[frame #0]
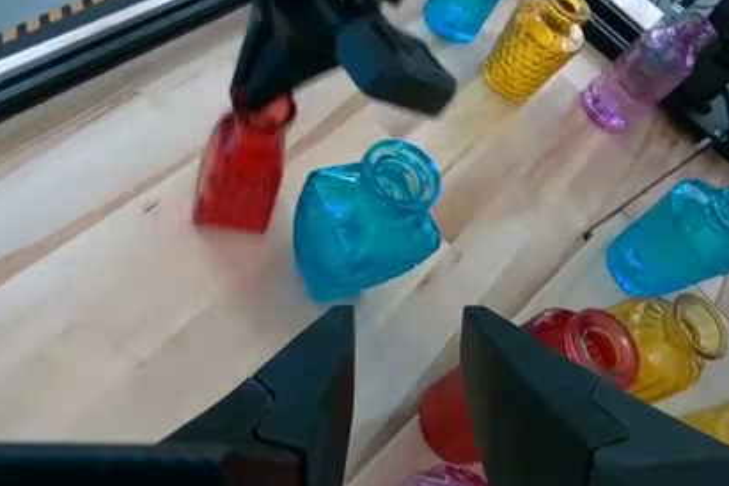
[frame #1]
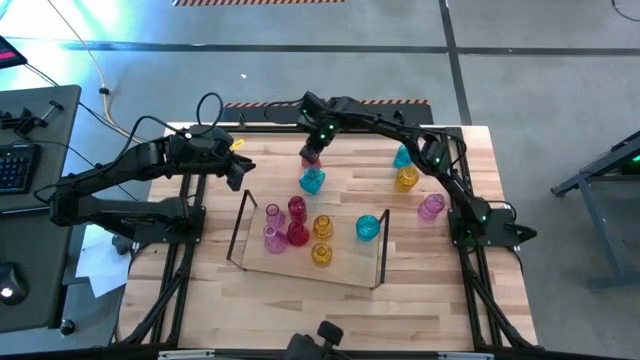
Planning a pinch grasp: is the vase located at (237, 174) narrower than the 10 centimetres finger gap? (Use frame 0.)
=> Yes.
